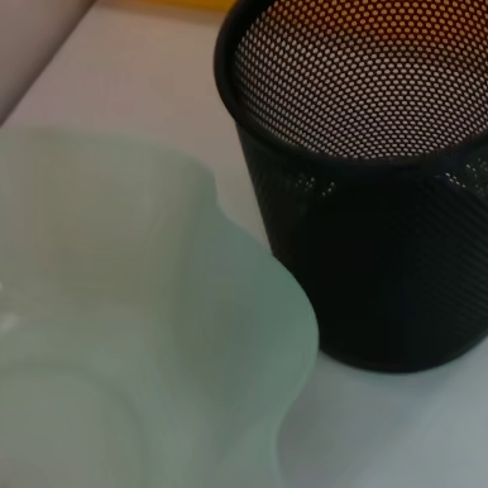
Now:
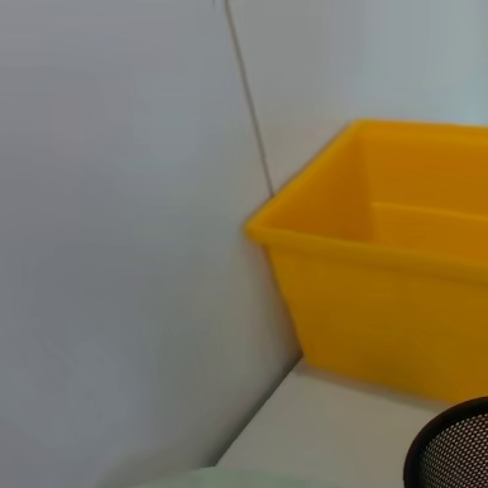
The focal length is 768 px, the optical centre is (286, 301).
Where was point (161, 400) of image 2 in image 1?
out of view
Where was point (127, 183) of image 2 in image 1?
out of view
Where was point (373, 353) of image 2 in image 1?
out of view
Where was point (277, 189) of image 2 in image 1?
out of view
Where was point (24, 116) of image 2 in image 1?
out of view
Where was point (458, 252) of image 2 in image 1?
out of view
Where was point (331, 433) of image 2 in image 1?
[150, 78]
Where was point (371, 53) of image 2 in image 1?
out of view
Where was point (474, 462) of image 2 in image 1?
[328, 55]
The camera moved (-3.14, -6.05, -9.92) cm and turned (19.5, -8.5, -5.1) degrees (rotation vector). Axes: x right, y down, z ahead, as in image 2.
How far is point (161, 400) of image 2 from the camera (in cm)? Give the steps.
Match in image 1: out of view, so can't triangulate
Depth ~ 41.9 cm
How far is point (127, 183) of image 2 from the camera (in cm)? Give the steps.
Match in image 1: out of view, so can't triangulate
Depth ~ 36.7 cm
